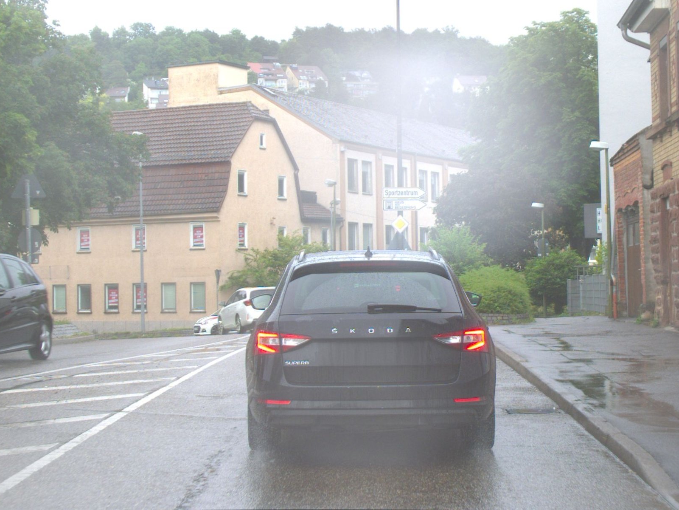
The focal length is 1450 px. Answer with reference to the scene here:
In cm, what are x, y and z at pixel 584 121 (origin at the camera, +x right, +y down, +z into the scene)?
(1269, -685, 7557)

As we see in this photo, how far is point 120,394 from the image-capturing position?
50.0 ft

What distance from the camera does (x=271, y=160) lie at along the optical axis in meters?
76.2

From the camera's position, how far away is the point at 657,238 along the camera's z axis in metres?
28.8

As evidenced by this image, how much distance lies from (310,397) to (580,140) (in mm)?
67596

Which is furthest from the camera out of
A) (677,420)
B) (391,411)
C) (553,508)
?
(677,420)

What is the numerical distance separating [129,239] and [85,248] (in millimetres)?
2975

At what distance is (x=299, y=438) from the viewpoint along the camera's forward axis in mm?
9264

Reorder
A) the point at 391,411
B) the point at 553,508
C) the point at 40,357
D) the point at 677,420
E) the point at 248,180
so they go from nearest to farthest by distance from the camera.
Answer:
1. the point at 553,508
2. the point at 391,411
3. the point at 677,420
4. the point at 40,357
5. the point at 248,180

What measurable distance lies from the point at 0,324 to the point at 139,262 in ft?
187

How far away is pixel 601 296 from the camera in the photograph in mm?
43435

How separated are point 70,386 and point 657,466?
846 centimetres

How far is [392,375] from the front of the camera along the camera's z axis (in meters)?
9.25

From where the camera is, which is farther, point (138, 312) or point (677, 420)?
point (138, 312)

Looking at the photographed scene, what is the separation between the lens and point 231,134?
7541 centimetres

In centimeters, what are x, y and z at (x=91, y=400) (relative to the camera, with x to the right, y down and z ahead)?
(-248, 144, 1447)

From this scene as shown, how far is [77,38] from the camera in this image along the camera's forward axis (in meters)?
50.7

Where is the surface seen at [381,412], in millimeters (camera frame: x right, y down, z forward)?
(266, 989, 9205)

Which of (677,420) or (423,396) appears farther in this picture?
(677,420)

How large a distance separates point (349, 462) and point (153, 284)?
67060 mm

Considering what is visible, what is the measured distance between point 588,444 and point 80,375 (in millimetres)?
8323

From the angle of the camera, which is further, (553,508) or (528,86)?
(528,86)

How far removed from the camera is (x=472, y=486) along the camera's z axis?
9.27 m
